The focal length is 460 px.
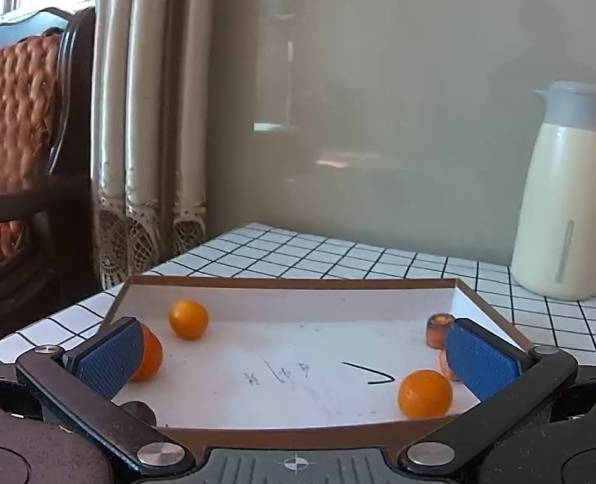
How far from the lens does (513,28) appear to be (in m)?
0.577

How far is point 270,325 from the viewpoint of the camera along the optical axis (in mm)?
440

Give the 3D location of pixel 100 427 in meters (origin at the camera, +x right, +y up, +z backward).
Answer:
(-0.033, -0.032, -0.068)

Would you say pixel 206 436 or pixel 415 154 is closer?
pixel 206 436

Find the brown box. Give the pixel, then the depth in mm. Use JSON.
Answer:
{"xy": [297, 435], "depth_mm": 239}

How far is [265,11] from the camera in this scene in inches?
28.42

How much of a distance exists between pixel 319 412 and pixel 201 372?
101 millimetres

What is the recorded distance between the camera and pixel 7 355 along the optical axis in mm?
329

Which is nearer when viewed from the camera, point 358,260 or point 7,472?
point 7,472

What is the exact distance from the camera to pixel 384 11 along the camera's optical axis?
25.50 inches

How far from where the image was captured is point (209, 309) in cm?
43.4

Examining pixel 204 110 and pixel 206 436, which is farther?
pixel 204 110

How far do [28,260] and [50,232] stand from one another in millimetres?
77

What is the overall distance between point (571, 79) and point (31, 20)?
1.104m

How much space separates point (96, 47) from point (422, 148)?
57.9 centimetres

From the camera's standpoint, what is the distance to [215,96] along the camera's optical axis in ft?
2.602

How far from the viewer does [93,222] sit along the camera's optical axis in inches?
30.74

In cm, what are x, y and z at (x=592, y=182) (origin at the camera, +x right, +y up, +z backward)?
(35.8, 6.6, -47.4)
